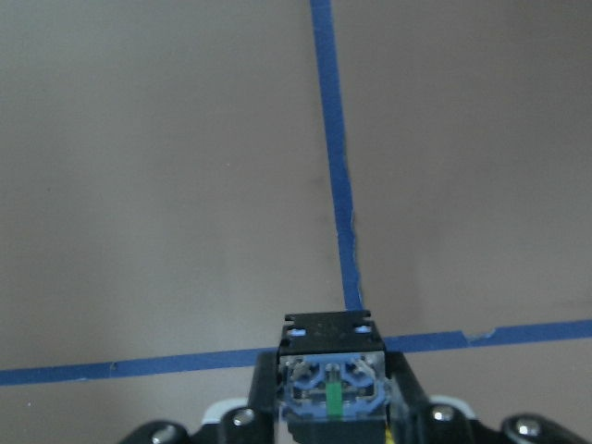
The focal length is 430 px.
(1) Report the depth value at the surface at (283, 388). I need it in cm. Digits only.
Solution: 13.8
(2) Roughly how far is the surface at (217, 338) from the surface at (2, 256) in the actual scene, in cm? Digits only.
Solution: 13.0
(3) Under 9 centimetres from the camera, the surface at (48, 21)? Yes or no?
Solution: no
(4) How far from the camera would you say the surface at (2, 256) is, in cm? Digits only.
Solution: 24.1
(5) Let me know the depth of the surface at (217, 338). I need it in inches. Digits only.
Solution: 9.3
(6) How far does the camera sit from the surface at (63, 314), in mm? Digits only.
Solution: 242
